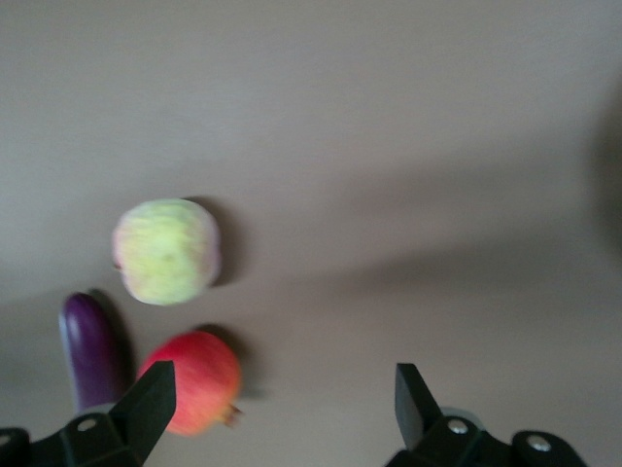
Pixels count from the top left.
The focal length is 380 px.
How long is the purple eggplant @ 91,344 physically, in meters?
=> Approximately 0.101m.
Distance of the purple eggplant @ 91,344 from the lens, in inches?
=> I'd say 12.7in.
